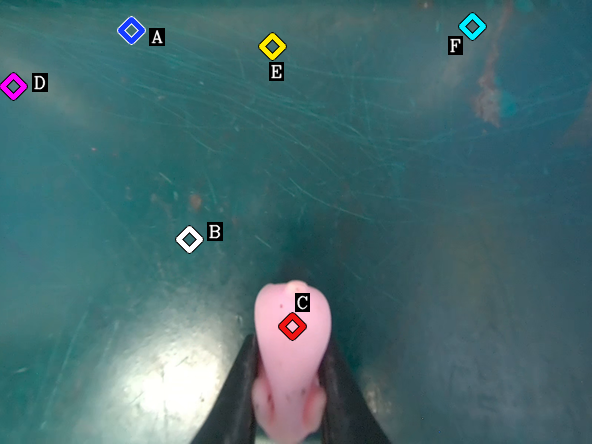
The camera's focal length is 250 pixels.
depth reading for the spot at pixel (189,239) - 10.9cm.
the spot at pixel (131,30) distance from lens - 11.2cm.
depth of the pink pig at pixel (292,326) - 8.1cm.
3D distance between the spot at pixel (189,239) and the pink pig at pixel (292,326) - 5.9cm.
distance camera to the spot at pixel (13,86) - 10.9cm.
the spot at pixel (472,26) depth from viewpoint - 11.8cm.
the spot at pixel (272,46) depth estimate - 11.4cm.
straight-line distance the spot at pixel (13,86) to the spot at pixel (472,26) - 22.2cm.
